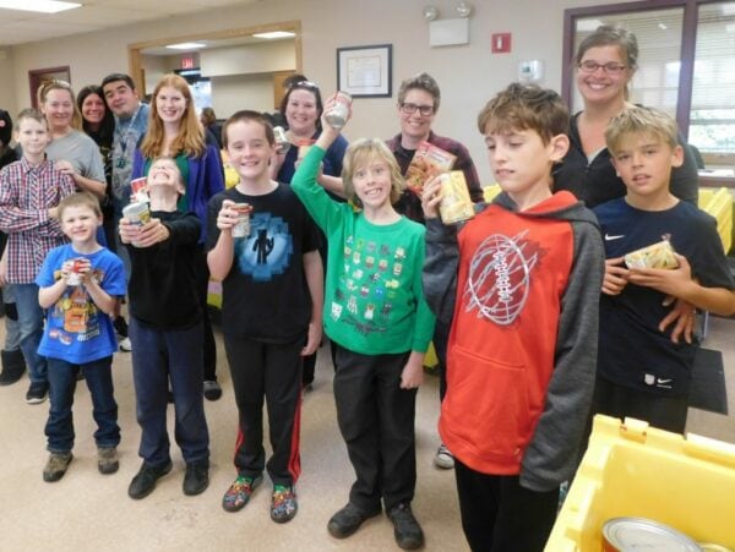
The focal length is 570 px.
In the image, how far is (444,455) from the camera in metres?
2.17

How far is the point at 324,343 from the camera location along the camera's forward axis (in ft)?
11.3

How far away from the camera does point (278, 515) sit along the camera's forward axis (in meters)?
1.85

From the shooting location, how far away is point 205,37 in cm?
633

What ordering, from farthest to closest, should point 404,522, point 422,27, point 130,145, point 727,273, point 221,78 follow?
point 221,78 > point 422,27 > point 130,145 > point 404,522 > point 727,273

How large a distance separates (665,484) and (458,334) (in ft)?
1.63

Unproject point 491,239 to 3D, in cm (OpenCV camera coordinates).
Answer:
(25, -7, 117)

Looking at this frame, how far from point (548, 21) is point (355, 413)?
385 centimetres

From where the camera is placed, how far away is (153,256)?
183 centimetres

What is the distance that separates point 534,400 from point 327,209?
0.83 metres

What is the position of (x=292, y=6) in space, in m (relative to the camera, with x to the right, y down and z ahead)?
(-0.74, -2.65, 5.63)

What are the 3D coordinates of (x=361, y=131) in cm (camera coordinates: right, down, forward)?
(-5, -139, 549)

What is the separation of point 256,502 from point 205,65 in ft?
31.6

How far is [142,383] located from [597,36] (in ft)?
5.80

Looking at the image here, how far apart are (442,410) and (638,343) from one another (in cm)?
48

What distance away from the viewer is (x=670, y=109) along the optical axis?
4.21 m

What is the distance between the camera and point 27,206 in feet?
7.91

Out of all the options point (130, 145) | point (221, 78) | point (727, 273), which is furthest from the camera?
point (221, 78)

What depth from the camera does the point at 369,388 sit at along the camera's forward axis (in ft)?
5.50

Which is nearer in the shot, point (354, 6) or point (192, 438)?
point (192, 438)

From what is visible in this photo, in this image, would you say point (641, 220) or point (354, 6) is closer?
point (641, 220)

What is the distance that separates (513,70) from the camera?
4586 mm

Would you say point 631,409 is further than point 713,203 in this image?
No
